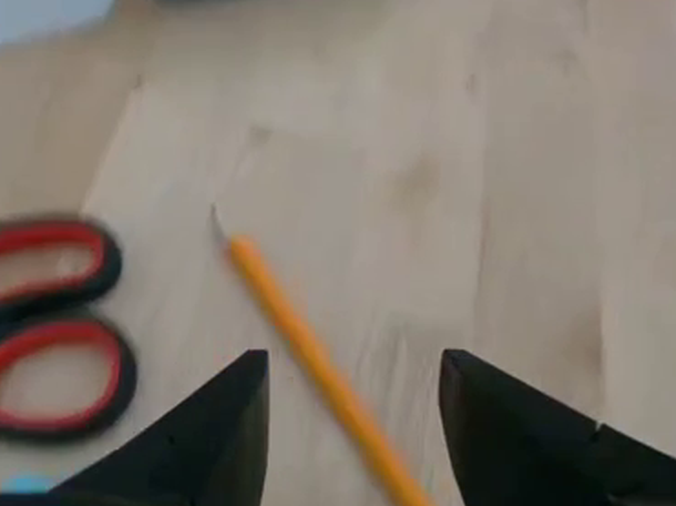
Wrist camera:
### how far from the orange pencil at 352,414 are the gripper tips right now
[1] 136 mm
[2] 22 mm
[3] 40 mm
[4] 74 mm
4

